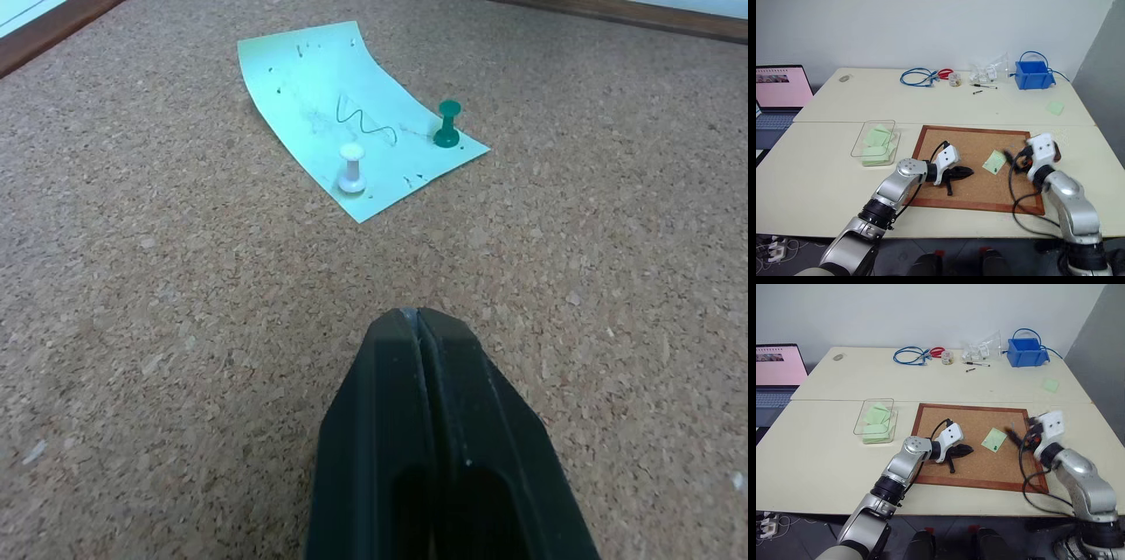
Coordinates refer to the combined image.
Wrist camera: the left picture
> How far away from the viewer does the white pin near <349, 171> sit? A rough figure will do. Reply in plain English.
Roughly 5 inches.
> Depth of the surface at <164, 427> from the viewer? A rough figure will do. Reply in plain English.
About 4 inches from the camera.
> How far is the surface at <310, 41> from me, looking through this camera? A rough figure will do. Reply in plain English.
Maybe 6 inches.
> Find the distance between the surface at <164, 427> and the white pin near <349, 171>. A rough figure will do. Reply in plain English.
Best guess: 3 inches.
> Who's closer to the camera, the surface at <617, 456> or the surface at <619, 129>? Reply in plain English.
The surface at <617, 456> is the nearer one.
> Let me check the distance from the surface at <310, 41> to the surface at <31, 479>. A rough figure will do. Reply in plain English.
My estimate is 6 inches.
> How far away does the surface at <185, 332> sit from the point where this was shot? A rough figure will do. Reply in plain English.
That's 4 inches.
